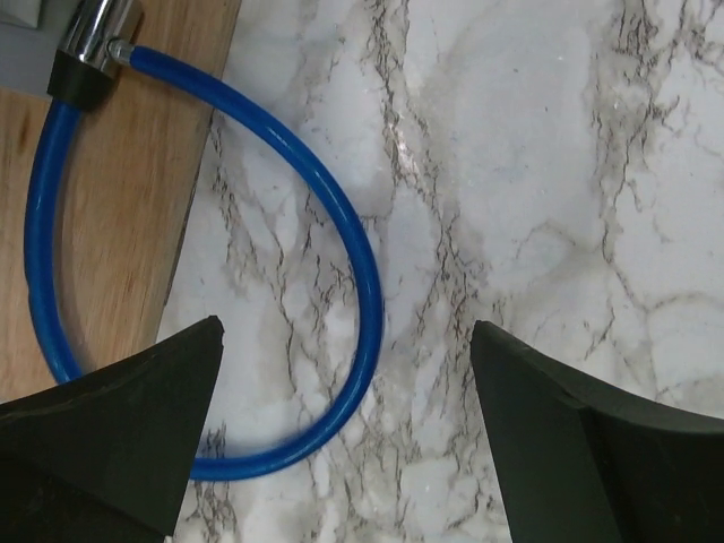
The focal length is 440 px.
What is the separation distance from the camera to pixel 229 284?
0.239m

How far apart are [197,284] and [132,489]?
162mm

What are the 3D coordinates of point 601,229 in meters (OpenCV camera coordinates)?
(0.114, -0.023, 0.212)

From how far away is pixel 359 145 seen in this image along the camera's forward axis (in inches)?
8.87

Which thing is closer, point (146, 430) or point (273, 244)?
point (146, 430)

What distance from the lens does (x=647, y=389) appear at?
0.214 metres

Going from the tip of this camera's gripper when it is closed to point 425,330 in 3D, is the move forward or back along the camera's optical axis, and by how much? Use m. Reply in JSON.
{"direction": "forward", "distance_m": 0.077}

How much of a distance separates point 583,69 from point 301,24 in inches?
5.54

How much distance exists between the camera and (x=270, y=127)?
8.14 inches

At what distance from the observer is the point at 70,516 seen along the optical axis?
7.3cm

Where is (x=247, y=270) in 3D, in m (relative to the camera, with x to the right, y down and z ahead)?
(-0.063, -0.003, 0.238)

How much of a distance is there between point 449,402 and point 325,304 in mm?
81

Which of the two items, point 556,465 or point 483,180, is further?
point 483,180

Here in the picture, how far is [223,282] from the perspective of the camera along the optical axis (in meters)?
0.240

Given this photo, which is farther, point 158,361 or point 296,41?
point 296,41

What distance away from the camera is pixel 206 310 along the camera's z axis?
0.795 ft

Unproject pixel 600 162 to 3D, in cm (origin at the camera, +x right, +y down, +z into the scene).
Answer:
(11.2, -5.5, 21.0)

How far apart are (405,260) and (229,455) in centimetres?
14.6

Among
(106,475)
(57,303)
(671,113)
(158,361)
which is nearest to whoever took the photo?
(106,475)

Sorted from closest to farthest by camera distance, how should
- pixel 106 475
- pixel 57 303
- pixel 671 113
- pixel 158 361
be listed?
pixel 106 475, pixel 158 361, pixel 671 113, pixel 57 303

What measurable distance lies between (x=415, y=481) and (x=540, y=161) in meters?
0.175

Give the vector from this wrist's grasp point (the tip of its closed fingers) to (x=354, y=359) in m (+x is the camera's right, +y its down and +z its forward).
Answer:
(0.001, 0.023, 0.077)

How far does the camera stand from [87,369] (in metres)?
0.242

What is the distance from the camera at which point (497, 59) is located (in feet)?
0.700

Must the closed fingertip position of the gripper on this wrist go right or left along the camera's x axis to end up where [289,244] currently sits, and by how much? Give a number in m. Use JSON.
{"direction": "left", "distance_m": 0.034}

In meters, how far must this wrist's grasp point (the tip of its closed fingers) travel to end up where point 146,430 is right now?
0.069

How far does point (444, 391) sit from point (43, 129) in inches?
9.36
